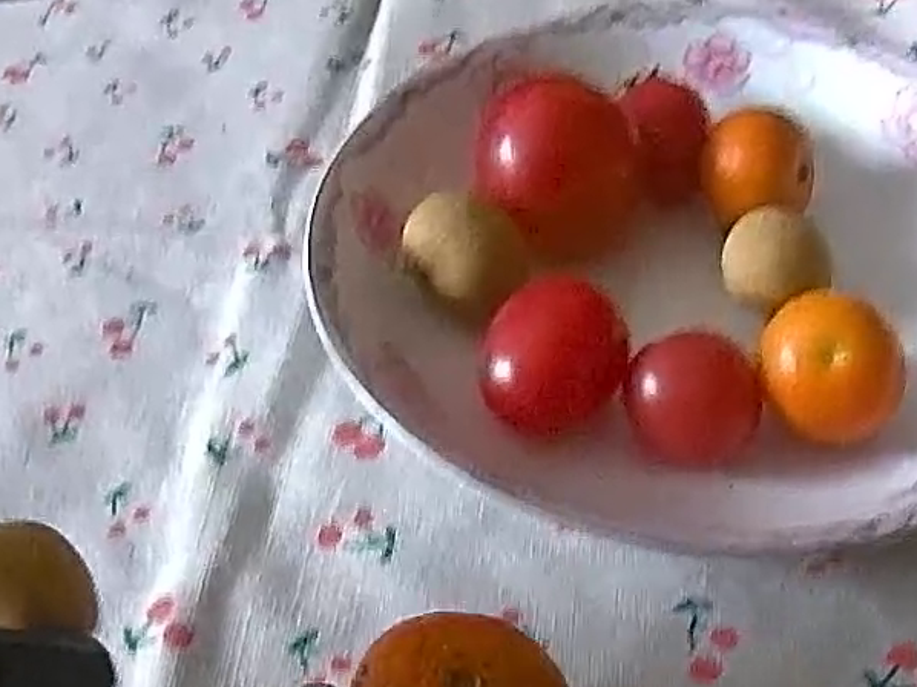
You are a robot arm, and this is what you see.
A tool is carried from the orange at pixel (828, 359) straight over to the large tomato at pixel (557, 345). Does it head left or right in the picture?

left

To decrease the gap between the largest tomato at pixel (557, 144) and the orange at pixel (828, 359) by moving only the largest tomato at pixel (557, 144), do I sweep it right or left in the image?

right

